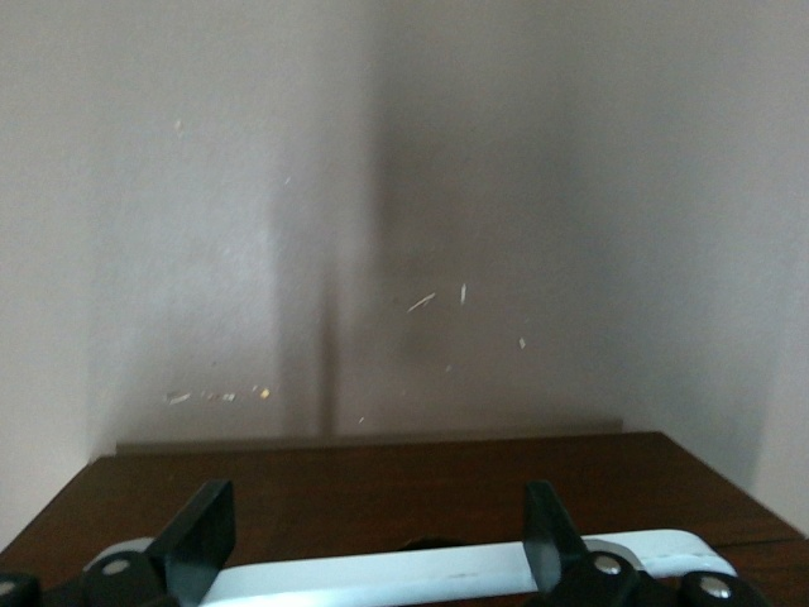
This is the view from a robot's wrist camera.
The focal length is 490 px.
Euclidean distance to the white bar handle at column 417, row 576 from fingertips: 3.5 cm
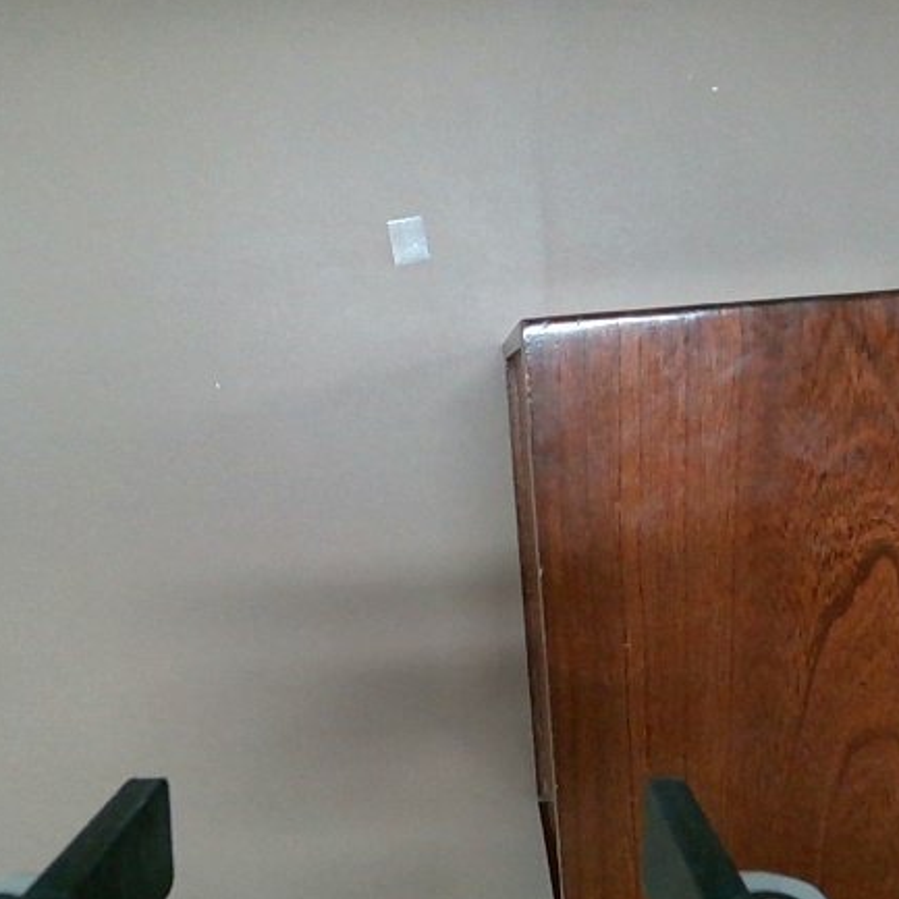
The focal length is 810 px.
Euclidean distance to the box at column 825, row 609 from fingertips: 27.4 cm
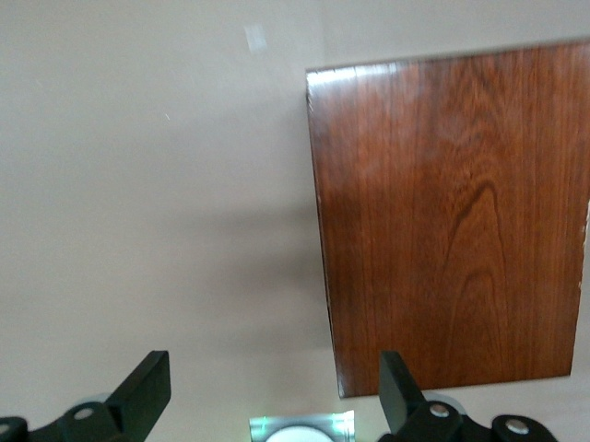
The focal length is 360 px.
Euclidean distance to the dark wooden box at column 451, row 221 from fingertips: 24.7 cm
